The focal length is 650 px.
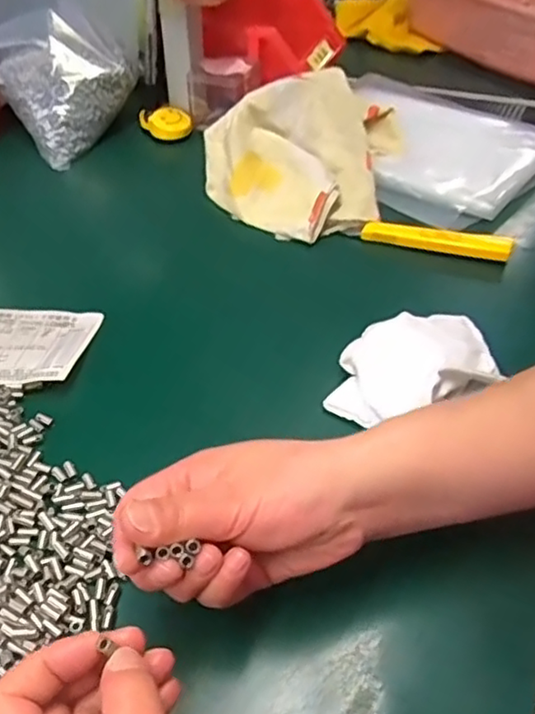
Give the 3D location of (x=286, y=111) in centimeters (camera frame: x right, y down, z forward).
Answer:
(1.3, -20.9, 60.9)

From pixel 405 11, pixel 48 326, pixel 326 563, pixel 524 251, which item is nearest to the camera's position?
pixel 326 563

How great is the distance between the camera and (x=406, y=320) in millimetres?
453

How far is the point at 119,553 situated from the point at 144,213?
0.51 metres

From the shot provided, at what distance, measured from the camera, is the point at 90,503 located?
0.36m

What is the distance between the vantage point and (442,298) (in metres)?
0.55

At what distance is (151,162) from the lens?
70.0cm

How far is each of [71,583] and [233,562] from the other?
109 millimetres

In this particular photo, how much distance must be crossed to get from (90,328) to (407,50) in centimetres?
56.1

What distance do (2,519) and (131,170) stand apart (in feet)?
1.48

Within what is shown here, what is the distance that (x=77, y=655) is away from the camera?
0.23m

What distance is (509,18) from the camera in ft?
2.36

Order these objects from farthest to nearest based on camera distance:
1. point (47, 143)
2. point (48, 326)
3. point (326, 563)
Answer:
point (47, 143) → point (48, 326) → point (326, 563)

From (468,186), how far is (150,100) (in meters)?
0.36

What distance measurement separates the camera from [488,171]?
58.8cm

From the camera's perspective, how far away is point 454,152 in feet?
2.01

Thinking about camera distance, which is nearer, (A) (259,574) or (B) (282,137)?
(A) (259,574)

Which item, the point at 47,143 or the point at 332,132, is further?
the point at 47,143

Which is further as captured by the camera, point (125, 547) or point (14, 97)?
point (14, 97)

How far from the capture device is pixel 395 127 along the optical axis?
640 mm

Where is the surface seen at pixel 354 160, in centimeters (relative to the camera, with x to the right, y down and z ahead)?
(6.9, -16.0, 58.4)

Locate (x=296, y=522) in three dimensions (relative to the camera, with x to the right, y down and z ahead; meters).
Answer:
(0.012, 0.072, 0.274)

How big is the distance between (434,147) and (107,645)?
20.81 inches
